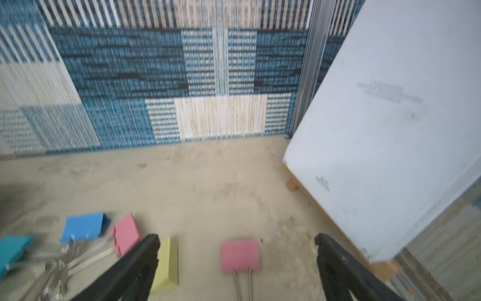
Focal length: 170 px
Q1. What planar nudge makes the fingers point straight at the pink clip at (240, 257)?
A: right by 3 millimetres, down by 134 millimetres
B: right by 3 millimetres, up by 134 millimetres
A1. A

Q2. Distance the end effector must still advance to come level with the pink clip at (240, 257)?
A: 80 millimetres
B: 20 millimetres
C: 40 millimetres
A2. A

